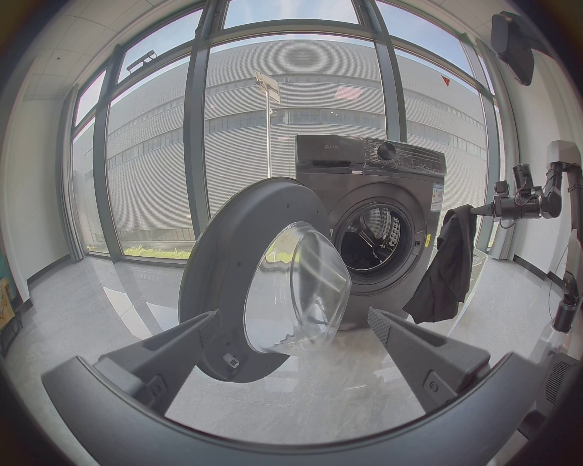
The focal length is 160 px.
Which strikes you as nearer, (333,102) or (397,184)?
(397,184)

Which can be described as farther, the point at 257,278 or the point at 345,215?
the point at 345,215

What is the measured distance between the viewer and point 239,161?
1.073m

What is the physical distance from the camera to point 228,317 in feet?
0.624

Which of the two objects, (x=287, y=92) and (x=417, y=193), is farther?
(x=287, y=92)

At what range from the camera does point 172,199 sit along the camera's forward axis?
1106 millimetres

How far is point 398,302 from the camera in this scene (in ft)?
2.035

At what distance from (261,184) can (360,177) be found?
36.9 centimetres

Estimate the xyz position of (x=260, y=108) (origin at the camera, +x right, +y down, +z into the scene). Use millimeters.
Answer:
(-225, -896, 945)

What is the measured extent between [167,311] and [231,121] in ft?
4.540

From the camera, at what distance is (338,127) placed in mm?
962

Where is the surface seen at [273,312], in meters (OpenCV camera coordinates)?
(-0.029, 0.130, 0.237)

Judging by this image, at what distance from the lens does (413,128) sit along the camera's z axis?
84.7 cm

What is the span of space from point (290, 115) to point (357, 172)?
0.825m

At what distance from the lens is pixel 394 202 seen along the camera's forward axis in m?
0.495

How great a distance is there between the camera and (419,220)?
506 mm

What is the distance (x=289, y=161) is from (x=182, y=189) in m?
0.863

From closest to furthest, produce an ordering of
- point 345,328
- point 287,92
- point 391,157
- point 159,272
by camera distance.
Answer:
point 391,157, point 345,328, point 287,92, point 159,272

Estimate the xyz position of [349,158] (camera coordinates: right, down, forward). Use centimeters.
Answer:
(17.8, -22.7, 44.1)

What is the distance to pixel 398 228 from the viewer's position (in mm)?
588

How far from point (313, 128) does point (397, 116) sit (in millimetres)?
609

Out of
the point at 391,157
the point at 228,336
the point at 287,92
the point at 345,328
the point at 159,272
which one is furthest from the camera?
the point at 159,272

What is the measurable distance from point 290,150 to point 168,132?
997 mm
